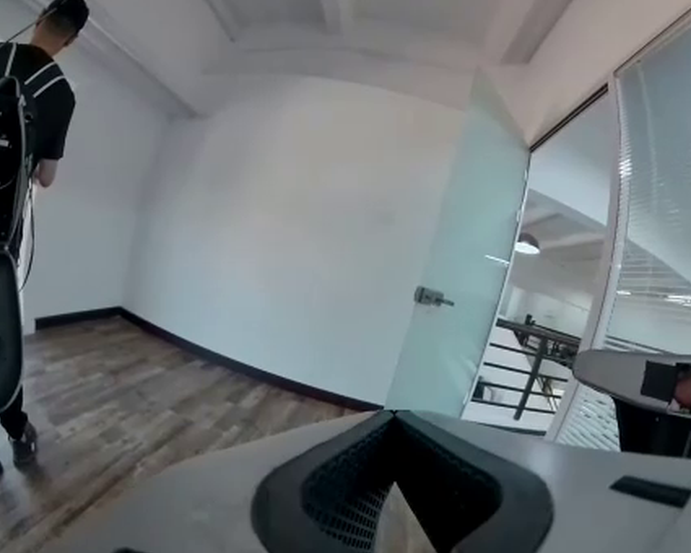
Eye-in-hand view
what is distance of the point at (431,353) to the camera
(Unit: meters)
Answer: Roughly 1.182 meters.
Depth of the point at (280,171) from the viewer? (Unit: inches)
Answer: Somewhere near 71.8 inches.
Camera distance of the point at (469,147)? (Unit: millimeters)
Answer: It's roughly 1064 millimeters from the lens.
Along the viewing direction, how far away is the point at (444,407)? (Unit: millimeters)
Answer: Its depth is about 1362 millimeters.
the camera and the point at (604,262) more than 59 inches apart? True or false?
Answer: False
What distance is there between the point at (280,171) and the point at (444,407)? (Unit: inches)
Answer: Around 80.6 inches, point to point.
